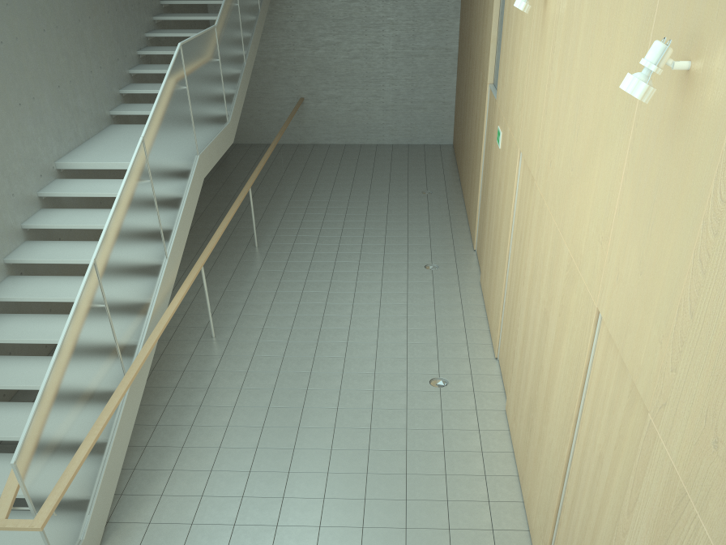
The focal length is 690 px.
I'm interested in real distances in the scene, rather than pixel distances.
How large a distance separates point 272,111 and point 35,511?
12265 millimetres

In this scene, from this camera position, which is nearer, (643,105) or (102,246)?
(643,105)

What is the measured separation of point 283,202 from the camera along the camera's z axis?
12025 mm

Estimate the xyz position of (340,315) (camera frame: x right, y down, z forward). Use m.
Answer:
(-0.26, 0.49, 8.16)

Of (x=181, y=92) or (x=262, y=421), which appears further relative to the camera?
(x=181, y=92)

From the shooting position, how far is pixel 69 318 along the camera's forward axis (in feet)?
15.3

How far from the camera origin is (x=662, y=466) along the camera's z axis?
7.91 feet

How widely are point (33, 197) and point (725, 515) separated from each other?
7241 mm

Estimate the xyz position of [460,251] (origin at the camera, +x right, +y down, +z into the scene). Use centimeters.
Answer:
(135, -27, 994)

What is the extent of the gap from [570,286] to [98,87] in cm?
722

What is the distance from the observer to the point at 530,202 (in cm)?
580

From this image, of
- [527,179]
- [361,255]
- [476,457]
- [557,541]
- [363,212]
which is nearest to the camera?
[557,541]

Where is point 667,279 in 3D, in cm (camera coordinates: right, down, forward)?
(111, 2, 258)

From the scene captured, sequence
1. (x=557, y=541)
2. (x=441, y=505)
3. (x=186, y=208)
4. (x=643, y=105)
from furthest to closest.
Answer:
(x=186, y=208)
(x=441, y=505)
(x=557, y=541)
(x=643, y=105)

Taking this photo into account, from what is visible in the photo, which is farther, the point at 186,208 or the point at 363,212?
the point at 363,212

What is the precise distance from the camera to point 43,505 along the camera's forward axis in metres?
3.90

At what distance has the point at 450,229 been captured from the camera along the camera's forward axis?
10.7 meters

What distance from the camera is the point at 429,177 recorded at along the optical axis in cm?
1324

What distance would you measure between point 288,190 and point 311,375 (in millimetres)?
6221

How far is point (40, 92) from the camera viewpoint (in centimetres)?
790

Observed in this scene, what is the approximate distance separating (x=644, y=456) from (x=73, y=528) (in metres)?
3.67

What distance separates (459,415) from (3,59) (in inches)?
210

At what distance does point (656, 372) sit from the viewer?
2.58 meters
